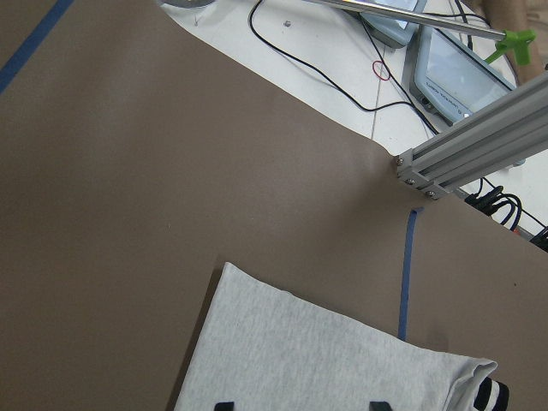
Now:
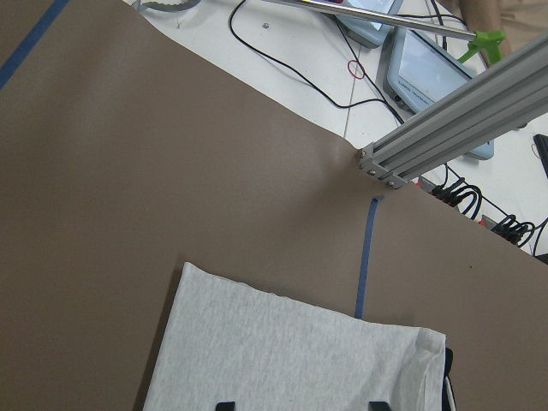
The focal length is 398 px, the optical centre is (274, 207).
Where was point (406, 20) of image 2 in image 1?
[433, 18]
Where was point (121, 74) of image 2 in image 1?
[139, 72]
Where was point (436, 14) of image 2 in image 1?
[460, 14]
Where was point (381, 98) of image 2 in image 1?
[408, 100]
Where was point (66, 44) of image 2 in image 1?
[78, 40]
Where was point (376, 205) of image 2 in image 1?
[415, 218]
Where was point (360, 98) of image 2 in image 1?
[386, 100]
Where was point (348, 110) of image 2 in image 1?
[375, 114]
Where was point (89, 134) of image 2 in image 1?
[104, 141]
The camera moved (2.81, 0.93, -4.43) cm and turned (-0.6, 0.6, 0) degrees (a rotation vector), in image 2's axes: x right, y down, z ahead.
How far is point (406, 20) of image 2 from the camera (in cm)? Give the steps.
Same point in image 1: (433, 18)
Lens distortion: small
Without the rotation = (433, 18) rotated by (0.6, -0.6, 0) degrees = (429, 14)
Disparity in x = 429 - 406 = 23 px
Pixels from centre = 429 - 274 = 155 px
Depth = (focal length * move right - pixels from centre * move ahead) / disparity = (398 * 2.81 - 155 * (-4.43)) / 23 = (1118.38 - (-686.65)) / 23 = 1805.03 / 23 = 78.5 cm
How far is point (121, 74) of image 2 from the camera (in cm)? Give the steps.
Same point in image 1: (139, 72)
Lens distortion: small
Without the rotation = (139, 72) rotated by (0.6, -0.6, 0) degrees = (134, 67)
Disparity in x = 134 - 121 = 13 px
Pixels from centre = 134 - 274 = -140 px
Depth = (focal length * move right - pixels from centre * move ahead) / disparity = (398 * 2.81 - (-140) * (-4.43)) / 13 = (1118.38 - 620.2) / 13 = 498.18 / 13 = 38.3 cm
